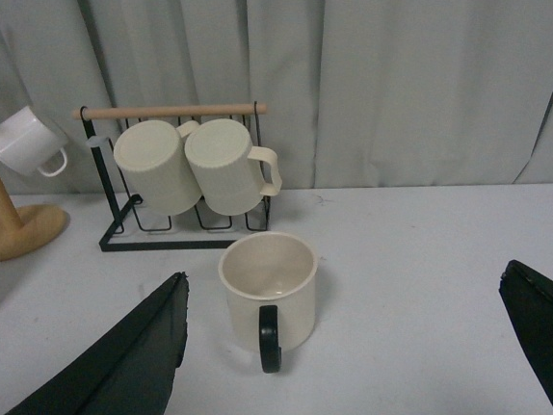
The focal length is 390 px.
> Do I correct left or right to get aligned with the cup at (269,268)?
Left
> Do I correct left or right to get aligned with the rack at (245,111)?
Left
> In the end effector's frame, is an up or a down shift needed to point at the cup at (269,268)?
Down
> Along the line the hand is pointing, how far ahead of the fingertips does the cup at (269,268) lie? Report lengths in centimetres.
About 24.8 centimetres
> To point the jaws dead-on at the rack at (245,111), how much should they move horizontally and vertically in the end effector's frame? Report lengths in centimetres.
7.5 centimetres to the left, then 8.6 centimetres down
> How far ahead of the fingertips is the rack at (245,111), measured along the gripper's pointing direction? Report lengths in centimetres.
About 38.7 centimetres
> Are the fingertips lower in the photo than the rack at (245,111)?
Yes
